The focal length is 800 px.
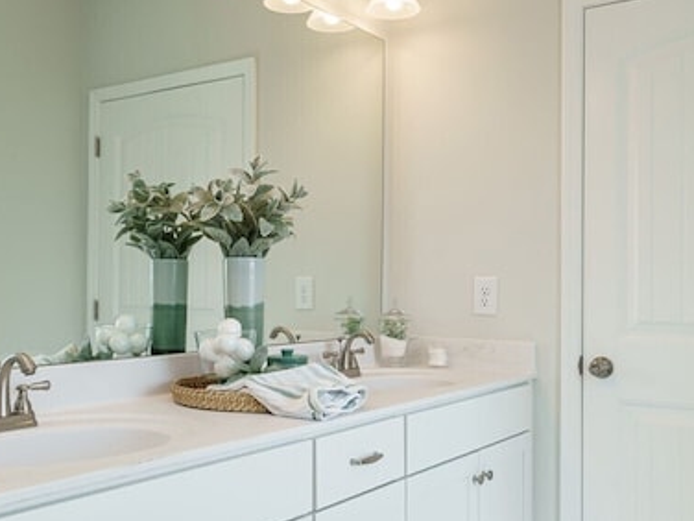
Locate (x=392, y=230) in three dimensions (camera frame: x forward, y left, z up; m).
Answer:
(2.65, -0.15, 0.10)

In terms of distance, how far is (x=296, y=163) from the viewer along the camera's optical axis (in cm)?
233

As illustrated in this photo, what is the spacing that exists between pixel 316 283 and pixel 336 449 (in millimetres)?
884

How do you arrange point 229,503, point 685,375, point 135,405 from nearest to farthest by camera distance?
point 229,503 → point 135,405 → point 685,375

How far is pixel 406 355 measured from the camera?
257 cm

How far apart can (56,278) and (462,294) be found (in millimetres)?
1297

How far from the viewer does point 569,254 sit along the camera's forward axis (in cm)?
231

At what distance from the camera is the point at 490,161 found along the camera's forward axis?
2.47 m

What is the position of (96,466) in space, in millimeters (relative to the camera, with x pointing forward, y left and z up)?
(1099, 349, -288)

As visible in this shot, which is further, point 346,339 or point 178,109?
point 346,339

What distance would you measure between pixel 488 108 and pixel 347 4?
546 millimetres

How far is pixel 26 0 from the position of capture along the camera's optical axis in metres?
1.63

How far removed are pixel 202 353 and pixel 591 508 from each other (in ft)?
4.01

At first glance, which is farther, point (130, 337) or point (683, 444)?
point (683, 444)

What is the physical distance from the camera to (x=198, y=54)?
2025 mm

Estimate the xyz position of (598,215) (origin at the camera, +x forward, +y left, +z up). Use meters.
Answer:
(2.28, -0.70, 0.13)

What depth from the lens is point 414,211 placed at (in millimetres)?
2612

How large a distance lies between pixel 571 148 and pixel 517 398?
72 centimetres

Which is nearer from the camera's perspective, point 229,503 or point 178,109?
point 229,503

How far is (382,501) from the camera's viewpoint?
170 centimetres

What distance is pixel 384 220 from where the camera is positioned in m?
2.66

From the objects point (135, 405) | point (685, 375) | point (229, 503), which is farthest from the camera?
point (685, 375)

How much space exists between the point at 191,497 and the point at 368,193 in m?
1.54
